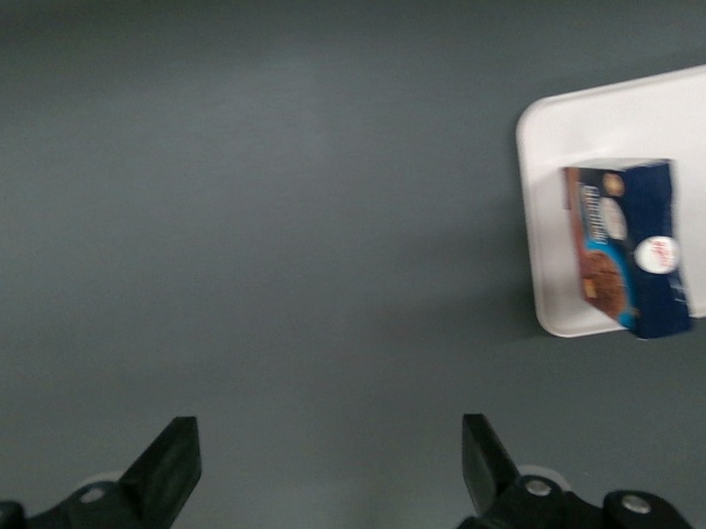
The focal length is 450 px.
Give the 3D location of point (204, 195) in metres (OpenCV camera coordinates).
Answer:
(-0.147, -0.068, 0.449)

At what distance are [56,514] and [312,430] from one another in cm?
43.1

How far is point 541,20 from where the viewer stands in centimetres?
39.4

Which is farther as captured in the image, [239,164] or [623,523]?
[239,164]

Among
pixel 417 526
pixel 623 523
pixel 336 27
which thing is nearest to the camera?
pixel 623 523

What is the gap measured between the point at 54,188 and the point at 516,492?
1.665ft

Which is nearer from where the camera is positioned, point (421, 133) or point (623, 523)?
point (623, 523)

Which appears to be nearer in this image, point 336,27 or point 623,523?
point 623,523

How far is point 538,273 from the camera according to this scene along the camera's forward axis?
17.69 inches

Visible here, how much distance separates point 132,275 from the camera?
1.564 feet

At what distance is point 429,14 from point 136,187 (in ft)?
1.054

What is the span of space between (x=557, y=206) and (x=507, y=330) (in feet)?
0.440

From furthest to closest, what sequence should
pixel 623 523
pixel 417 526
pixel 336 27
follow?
1. pixel 417 526
2. pixel 336 27
3. pixel 623 523

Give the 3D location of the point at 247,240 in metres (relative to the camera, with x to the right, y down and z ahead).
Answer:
(-0.106, -0.024, 0.459)

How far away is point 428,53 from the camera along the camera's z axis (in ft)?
1.331

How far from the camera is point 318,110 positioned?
1.387 feet

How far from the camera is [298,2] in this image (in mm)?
406

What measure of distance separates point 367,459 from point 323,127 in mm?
366

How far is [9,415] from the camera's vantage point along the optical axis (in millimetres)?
522

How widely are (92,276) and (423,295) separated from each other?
1.144 feet

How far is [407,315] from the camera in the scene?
0.469 metres

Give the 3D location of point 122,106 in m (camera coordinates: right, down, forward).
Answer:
(-0.219, -0.150, 0.433)

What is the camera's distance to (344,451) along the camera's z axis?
51.5 centimetres
